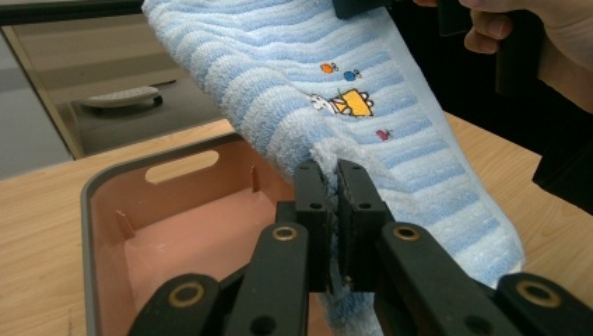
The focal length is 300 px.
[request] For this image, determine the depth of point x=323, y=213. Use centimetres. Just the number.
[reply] 7.7
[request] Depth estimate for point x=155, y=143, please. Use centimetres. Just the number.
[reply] 50.3
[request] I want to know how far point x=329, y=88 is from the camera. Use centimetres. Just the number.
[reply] 19.0
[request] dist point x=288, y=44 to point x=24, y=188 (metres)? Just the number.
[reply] 0.436
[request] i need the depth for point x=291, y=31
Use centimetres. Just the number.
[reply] 20.5
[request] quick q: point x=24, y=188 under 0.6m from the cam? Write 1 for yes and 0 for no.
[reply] 1
